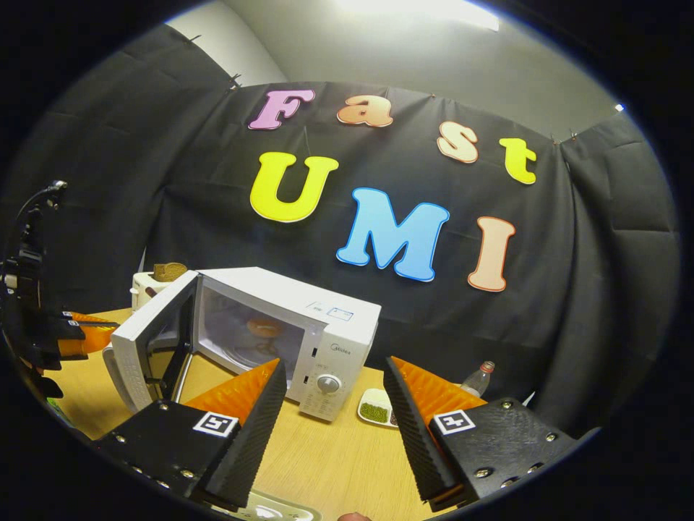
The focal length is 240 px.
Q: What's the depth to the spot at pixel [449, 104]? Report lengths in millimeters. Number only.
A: 787
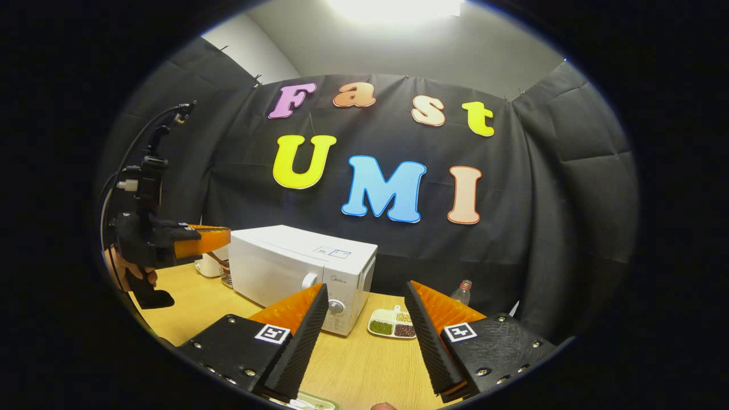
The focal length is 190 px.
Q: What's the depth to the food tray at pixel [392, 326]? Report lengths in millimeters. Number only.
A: 426
